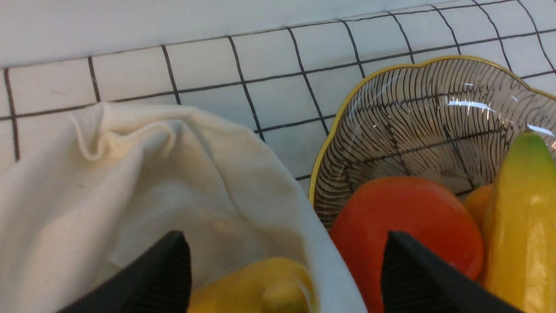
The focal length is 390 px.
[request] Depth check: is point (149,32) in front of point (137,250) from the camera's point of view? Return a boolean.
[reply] False
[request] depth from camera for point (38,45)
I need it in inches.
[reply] Approximately 9.7 inches.
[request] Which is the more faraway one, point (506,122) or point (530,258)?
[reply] Point (506,122).
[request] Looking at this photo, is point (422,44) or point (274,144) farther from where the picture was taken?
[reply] Point (422,44).
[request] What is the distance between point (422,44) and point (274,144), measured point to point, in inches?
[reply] Approximately 7.0 inches.
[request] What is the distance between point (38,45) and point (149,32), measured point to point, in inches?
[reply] Approximately 2.7 inches.
